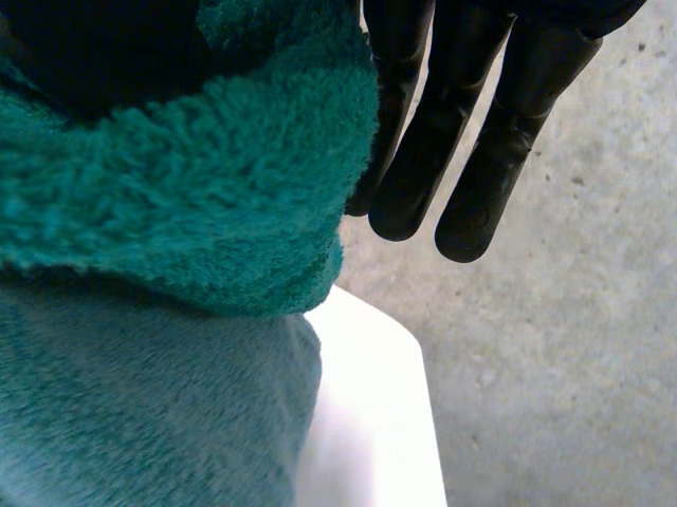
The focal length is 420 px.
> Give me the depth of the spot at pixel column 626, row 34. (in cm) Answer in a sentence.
The spot at pixel column 626, row 34 has a depth from the camera of 42 centimetres.
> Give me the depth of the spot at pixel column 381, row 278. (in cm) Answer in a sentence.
The spot at pixel column 381, row 278 has a depth from the camera of 51 centimetres.
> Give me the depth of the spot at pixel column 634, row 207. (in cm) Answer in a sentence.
The spot at pixel column 634, row 207 has a depth from the camera of 45 centimetres.
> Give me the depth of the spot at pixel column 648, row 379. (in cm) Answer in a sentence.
The spot at pixel column 648, row 379 has a depth from the camera of 49 centimetres.
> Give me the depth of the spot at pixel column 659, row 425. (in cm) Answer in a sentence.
The spot at pixel column 659, row 425 has a depth from the camera of 49 centimetres.
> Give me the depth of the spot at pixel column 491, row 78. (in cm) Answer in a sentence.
The spot at pixel column 491, row 78 has a depth from the camera of 45 centimetres.
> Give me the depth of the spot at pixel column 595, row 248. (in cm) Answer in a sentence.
From the lens, the spot at pixel column 595, row 248 is about 47 centimetres away.
